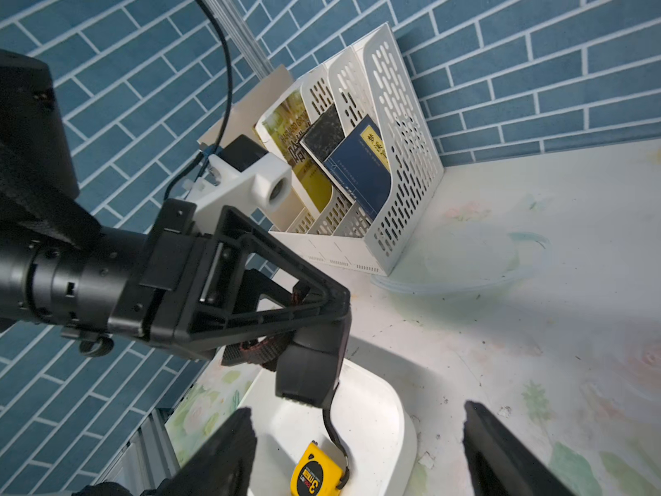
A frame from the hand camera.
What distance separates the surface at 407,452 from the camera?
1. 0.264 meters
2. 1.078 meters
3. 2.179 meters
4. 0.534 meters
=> 1.
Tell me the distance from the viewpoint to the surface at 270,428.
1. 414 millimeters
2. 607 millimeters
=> 1.
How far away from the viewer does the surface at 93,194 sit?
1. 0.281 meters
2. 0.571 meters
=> 2.
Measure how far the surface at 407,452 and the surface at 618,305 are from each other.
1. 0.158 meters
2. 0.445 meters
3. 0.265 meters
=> 3.
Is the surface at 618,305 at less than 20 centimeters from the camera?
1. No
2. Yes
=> 1.
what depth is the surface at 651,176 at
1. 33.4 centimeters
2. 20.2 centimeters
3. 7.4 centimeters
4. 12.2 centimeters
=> 1.
